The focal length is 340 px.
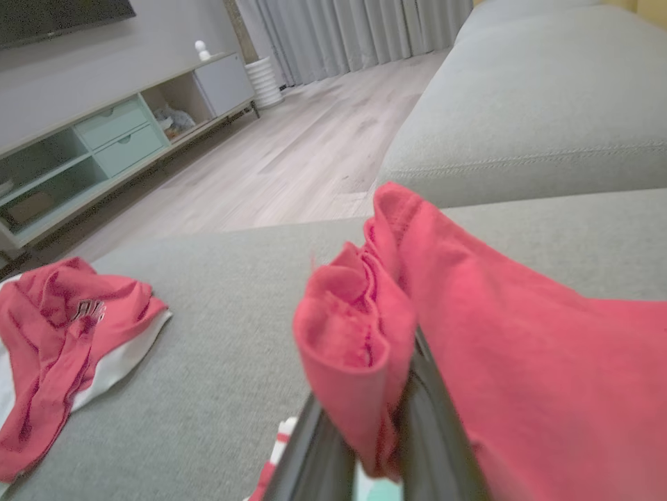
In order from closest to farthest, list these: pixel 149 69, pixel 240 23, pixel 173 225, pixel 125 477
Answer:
pixel 125 477 → pixel 173 225 → pixel 149 69 → pixel 240 23

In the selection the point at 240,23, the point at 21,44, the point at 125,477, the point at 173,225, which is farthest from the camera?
the point at 240,23

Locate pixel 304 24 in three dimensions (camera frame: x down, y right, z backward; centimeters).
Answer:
(-209.6, -25.7, -338.4)

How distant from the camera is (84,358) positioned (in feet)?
0.93

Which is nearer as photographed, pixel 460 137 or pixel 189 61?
pixel 460 137

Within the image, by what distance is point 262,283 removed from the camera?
0.31 meters

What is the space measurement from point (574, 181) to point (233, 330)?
43.9 centimetres

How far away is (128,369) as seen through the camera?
0.864ft

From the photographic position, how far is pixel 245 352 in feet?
0.79

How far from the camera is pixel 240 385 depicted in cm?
21.8

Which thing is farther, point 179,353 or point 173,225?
point 173,225

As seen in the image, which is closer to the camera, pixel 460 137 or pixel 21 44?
pixel 460 137

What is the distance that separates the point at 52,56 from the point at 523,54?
7.894 feet

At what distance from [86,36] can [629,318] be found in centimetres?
286.2

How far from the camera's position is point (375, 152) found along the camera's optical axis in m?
1.55

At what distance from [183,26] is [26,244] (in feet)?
6.48

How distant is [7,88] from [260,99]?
1.69 meters

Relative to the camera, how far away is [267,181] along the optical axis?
168.4cm

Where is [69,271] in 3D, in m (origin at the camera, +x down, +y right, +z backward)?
(0.019, -0.231, -0.325)

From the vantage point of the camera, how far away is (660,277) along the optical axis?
0.17 meters

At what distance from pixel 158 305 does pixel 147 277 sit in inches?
4.53

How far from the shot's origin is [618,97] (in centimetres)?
43.2

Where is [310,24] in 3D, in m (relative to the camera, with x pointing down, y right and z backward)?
(-2.087, -0.199, -3.363)
